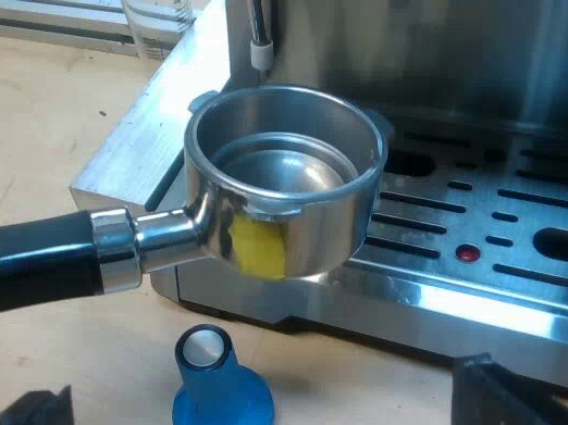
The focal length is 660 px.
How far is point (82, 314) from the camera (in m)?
0.39
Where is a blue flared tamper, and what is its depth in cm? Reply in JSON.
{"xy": [217, 408], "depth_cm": 30.1}
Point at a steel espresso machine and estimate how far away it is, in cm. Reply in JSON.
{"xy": [499, 65], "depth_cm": 33.8}
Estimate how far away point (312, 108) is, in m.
0.22
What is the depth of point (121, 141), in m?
0.40
